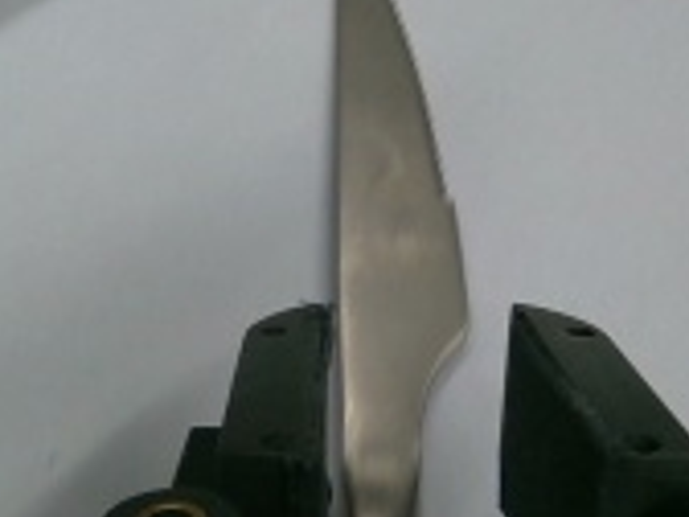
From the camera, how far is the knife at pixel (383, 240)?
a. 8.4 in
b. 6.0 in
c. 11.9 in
b
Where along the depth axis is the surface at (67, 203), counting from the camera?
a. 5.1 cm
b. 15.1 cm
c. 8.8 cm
b
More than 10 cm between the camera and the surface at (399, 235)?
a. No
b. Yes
b
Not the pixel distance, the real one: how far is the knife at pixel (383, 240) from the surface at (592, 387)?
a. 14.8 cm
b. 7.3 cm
b
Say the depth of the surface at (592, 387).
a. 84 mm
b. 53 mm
a
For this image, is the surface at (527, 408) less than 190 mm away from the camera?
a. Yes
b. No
a
